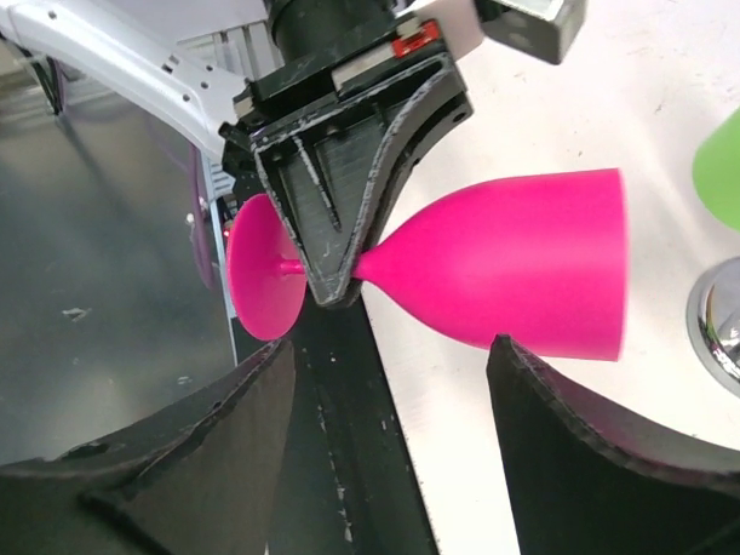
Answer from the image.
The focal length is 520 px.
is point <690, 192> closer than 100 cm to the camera yes
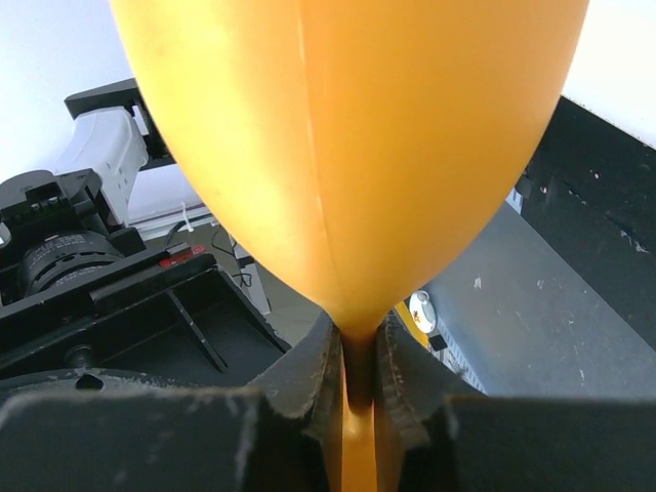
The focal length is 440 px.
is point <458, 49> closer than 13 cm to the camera yes
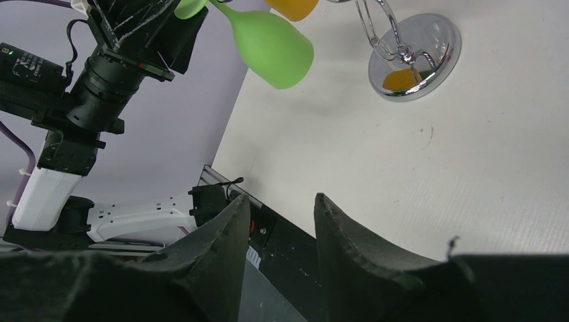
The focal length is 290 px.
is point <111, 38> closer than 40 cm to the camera yes
